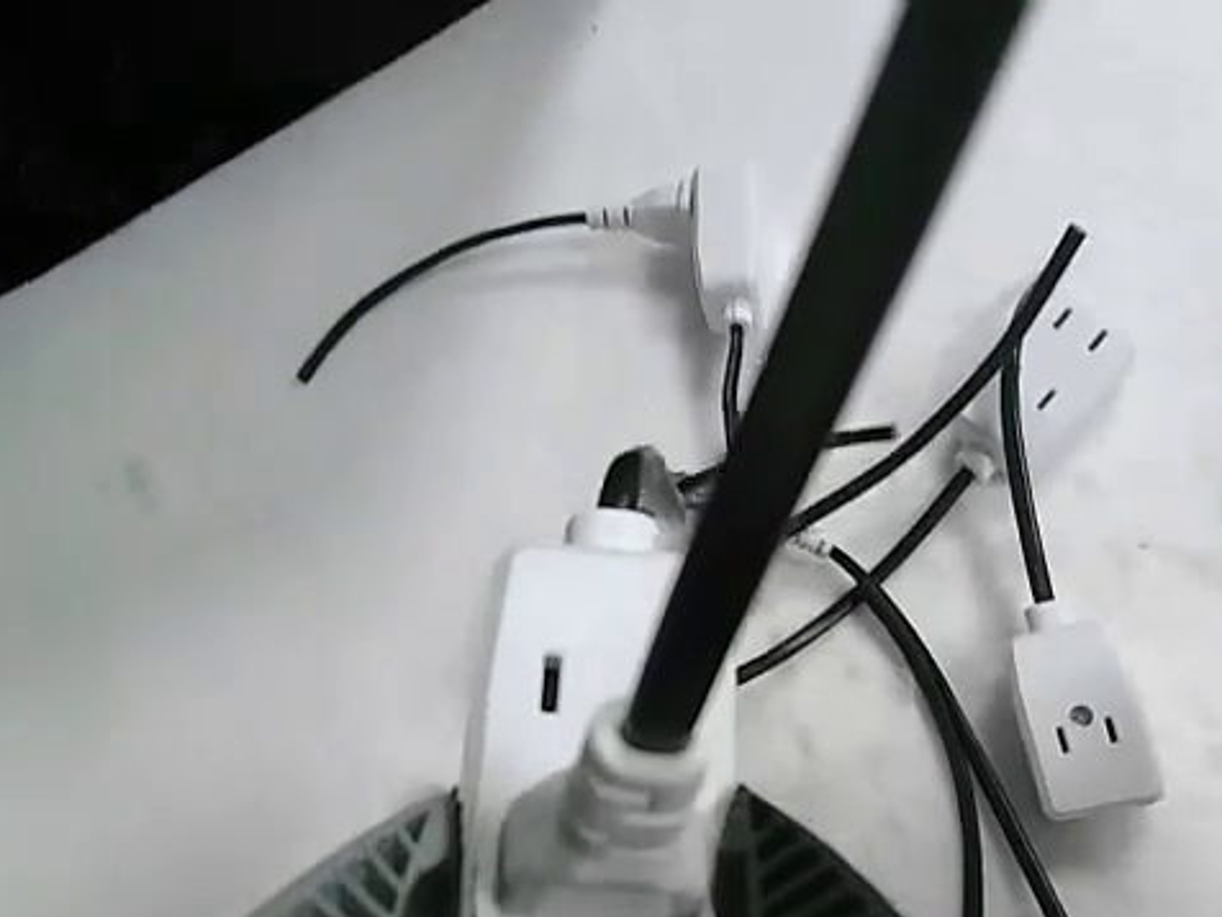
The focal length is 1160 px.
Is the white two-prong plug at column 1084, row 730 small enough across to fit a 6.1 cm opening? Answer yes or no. Yes.
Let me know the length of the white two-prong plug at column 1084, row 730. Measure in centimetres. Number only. 5.7
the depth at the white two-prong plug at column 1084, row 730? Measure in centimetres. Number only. 29.9
